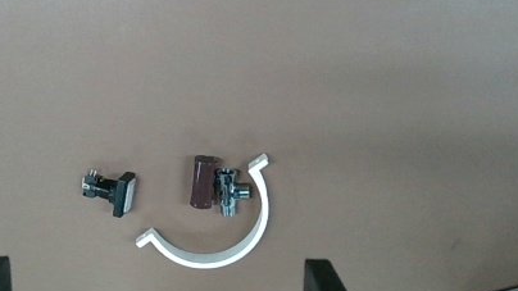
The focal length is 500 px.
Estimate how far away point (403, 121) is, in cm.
60.2
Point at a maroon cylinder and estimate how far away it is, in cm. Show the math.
Pixel: (205, 164)
Opposite edges: (199, 208), (207, 156)
Size in the image = √((207 − 199)² + (208 − 156)²) = 53 px
Real size ≈ 6.5 cm
Depth = focal length × real size / size in the image = 500 × 6.5 / 53 = 61.3 cm
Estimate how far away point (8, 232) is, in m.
0.66
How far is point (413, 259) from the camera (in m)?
0.64
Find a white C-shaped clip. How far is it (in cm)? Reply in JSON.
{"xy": [189, 259], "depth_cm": 63.7}
